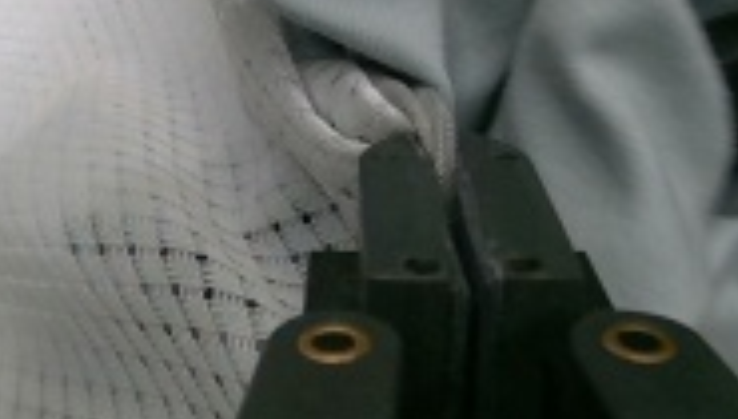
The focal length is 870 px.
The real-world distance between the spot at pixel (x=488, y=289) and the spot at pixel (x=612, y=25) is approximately 5 centimetres.
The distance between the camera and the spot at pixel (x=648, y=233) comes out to 11 centimetres.
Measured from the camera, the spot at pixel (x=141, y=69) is 24 centimetres away.
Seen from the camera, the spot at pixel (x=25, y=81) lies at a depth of 24 centimetres.
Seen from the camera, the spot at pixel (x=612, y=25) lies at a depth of 11 centimetres.
